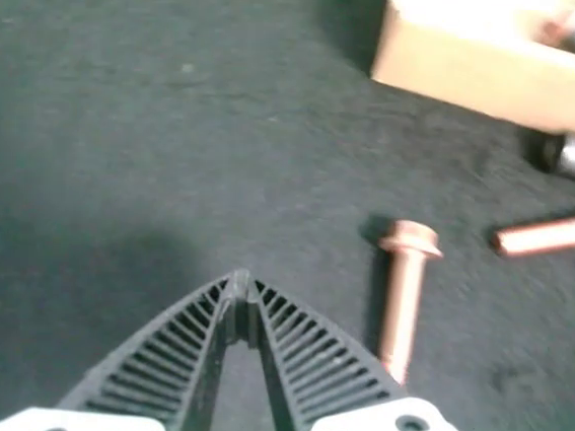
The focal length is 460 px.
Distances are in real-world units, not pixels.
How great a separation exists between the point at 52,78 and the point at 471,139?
19.1 cm

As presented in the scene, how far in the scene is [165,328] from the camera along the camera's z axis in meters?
0.102

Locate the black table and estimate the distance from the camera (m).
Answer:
(125, 126), 0.204 m

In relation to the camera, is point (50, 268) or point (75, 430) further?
point (50, 268)

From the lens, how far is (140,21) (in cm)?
22.3

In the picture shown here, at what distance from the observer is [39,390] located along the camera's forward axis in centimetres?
16.8

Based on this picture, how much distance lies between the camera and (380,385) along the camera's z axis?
8.4 cm

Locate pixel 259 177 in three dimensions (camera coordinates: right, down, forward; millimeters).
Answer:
(-12, -16, 194)

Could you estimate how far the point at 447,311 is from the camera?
0.175 meters

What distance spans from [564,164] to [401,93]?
0.074 metres

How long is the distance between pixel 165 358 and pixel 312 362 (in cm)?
3.0

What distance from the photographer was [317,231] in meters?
0.186

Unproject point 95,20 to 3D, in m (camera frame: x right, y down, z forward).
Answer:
(-0.092, -0.094, 0.223)

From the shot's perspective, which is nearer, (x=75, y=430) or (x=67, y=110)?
(x=75, y=430)

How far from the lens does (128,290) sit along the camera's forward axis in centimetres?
17.9

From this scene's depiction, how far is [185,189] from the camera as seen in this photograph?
0.193 metres

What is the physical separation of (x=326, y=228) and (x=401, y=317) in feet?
0.150
